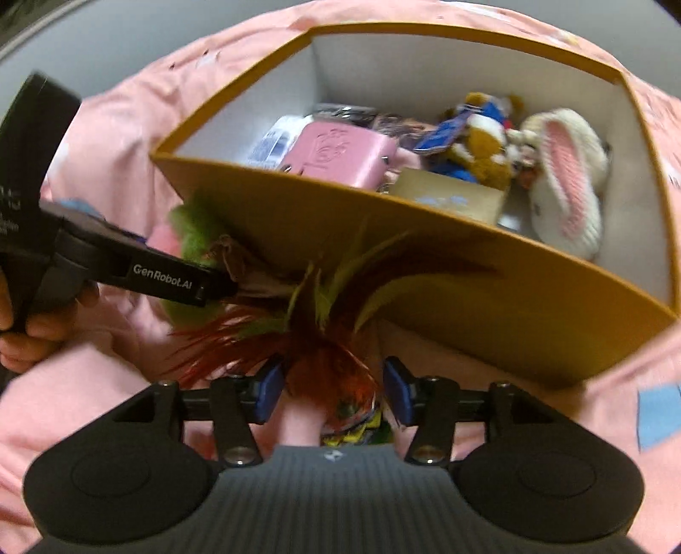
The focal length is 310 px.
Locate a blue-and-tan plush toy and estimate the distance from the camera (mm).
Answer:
(481, 144), 177 mm

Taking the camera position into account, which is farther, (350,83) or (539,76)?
(350,83)

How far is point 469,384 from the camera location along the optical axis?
163mm

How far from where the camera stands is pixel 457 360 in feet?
0.568

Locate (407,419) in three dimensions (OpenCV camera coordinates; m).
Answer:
(0.022, 0.041, 0.092)

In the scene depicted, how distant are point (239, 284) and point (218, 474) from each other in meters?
0.153

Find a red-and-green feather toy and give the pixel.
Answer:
[327,323]

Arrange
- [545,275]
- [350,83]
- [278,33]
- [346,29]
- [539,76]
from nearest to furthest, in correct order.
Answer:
[545,275]
[539,76]
[346,29]
[350,83]
[278,33]

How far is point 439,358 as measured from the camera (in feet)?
0.585

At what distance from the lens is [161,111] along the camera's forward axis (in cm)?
24.3

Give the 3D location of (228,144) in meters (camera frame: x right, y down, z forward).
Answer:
(-0.089, -0.118, 0.238)

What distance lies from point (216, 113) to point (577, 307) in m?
0.263

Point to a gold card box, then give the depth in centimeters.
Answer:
(450, 197), 14.5 centimeters

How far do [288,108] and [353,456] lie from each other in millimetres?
308

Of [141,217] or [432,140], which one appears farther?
[141,217]

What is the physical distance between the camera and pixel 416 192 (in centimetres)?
15.3

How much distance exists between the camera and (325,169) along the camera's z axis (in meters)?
0.206

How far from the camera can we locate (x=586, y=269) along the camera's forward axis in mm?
74

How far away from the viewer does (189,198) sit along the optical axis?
0.204 metres

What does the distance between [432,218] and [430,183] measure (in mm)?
66

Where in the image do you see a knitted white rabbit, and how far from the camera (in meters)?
(566, 187), 0.150 meters
